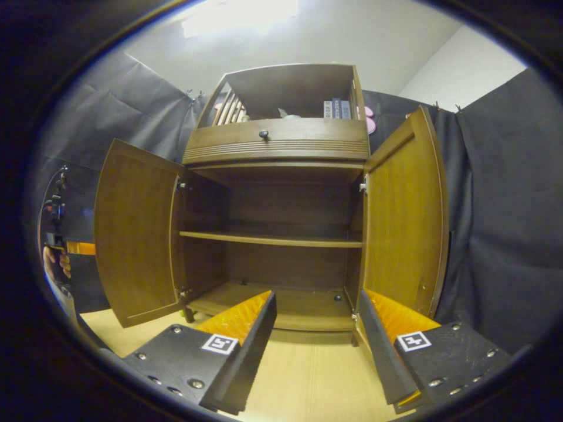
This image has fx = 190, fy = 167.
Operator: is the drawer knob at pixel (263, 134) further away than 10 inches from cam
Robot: yes
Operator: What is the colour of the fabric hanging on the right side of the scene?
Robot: The fabric is black or very dark grey.
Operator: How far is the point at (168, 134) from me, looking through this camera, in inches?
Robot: 30.0 inches
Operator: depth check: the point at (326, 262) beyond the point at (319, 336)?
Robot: yes
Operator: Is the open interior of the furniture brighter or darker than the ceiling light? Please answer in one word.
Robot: Darker
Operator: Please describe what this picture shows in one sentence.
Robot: A wide-angle view shows a wooden cabinet with its two doors open and largely empty shelves inside, with two black and orange gripper fingers in the foreground and dark fabric hanging around the scene.
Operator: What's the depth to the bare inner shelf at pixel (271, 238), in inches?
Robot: 18.4 inches
